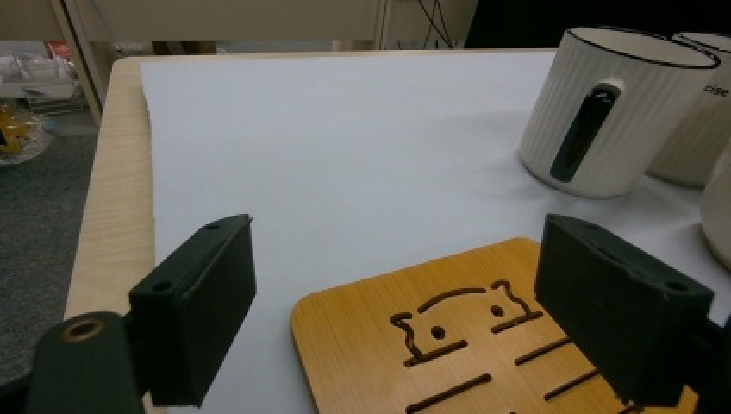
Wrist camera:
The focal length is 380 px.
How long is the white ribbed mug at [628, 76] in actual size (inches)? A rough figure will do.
I make the white ribbed mug at [628, 76] about 5 inches.
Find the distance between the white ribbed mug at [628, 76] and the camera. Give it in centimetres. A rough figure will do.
Around 21 centimetres.
